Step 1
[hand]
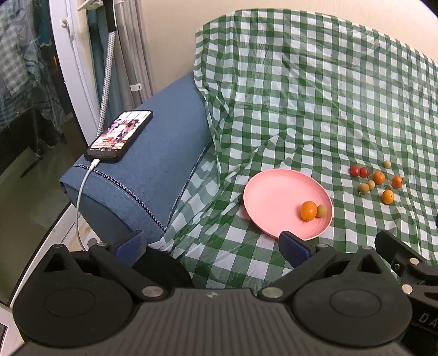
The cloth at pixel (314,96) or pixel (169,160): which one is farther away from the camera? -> cloth at pixel (314,96)
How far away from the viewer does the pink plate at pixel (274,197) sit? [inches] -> 17.2
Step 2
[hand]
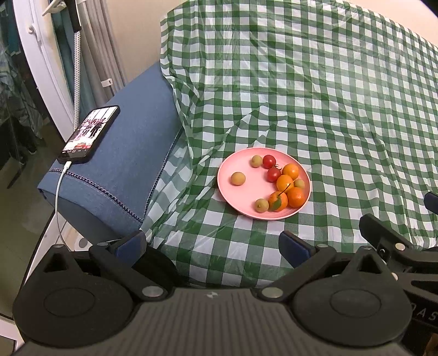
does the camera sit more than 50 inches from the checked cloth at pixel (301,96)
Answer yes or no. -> no
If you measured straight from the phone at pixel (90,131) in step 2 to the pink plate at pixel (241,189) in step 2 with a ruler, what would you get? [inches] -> 12.6
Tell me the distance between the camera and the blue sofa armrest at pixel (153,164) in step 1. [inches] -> 12.9
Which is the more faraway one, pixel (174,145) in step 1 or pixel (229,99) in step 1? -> pixel (229,99) in step 1
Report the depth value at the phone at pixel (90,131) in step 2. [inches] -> 12.4
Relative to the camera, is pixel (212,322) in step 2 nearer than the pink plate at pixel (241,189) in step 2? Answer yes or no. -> yes
